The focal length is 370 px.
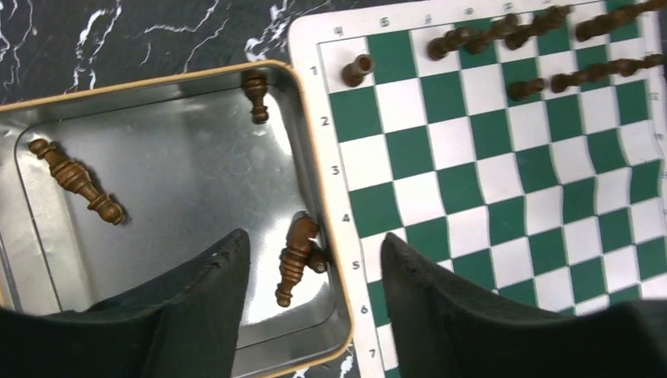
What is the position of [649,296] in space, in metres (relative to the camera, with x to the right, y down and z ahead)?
(0.298, 0.102, 0.351)

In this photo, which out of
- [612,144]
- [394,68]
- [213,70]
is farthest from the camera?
[612,144]

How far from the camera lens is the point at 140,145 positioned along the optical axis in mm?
240

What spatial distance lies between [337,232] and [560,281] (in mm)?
209

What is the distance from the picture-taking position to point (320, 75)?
27.0 centimetres

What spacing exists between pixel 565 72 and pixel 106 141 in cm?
36.7

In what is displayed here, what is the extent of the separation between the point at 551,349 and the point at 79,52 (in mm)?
290

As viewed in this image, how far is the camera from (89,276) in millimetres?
234

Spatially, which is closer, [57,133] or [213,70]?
[213,70]

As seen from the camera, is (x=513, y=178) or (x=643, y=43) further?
(x=643, y=43)

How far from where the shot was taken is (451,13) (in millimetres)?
293

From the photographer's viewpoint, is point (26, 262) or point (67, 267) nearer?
point (26, 262)

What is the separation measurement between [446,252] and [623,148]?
19.5 cm

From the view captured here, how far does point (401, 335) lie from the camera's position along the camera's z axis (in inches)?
4.26

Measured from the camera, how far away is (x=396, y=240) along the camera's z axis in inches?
5.16

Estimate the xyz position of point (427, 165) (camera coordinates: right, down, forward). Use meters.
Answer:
(0.074, -0.019, 0.292)

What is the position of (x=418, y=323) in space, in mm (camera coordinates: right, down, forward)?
(21, 33, 90)

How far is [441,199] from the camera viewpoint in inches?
11.62

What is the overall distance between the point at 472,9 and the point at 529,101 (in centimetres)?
8.9

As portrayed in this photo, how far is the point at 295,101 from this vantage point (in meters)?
0.25

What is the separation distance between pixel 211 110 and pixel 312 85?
0.243 feet

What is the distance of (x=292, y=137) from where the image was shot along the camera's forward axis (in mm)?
264

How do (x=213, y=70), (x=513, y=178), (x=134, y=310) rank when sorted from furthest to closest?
(x=513, y=178)
(x=213, y=70)
(x=134, y=310)
